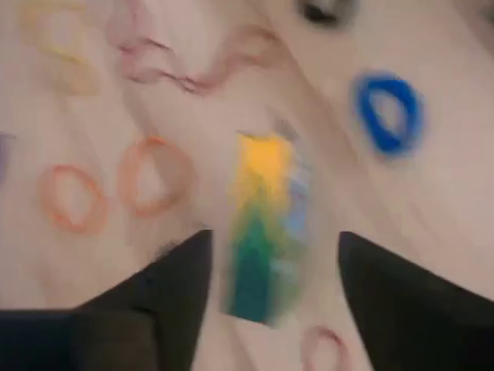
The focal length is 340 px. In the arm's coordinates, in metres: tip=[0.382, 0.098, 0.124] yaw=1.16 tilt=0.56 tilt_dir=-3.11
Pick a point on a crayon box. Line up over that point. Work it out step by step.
Crayon box: pixel (268, 226)
Going straight down, the gripper lands at: (314, 239)
Error right in the picture ~ -0.015 m
Error up in the picture ~ 0.008 m
Picture right, in the arm's axes = (cos(yaw), sin(yaw)) = (cos(1.16), sin(1.16)) = (0.399, 0.917)
Picture up, in the arm's axes = (-sin(yaw), cos(yaw)) = (-0.917, 0.399)
Move = error right * picture right + error up * picture up = -0.015 * (0.399, 0.917) + 0.008 * (-0.917, 0.399) = (-0.013, -0.011) m
Target = tip + move = (0.382, 0.098) + (-0.013, -0.011) = (0.369, 0.087) m
Distance to move = sqrt((-0.013)**2 + (-0.011)**2) = 0.017 m
Lined up to begin with (within 0.02 m)? 0.017 < 0.02, so yes
